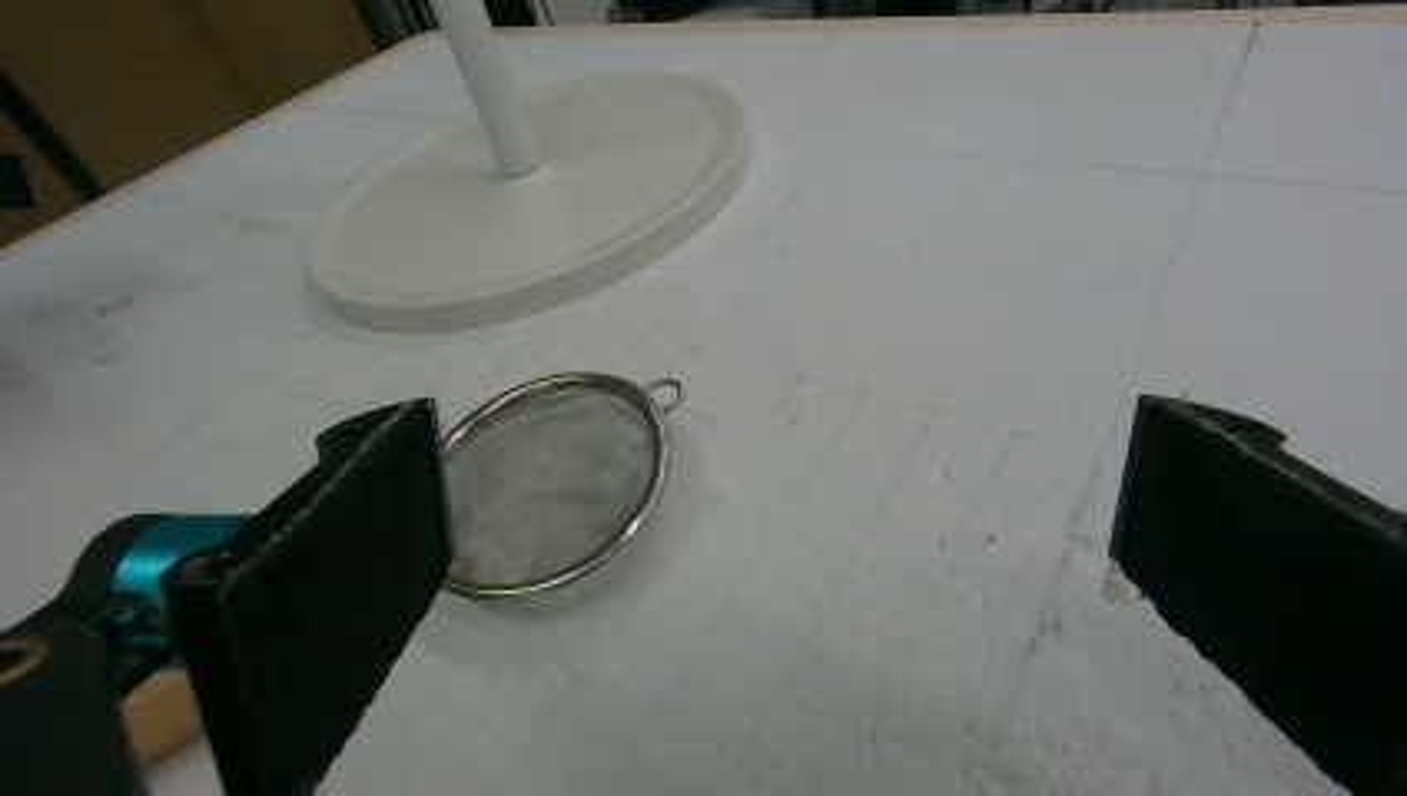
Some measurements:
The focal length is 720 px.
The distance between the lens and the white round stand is 30 centimeters.
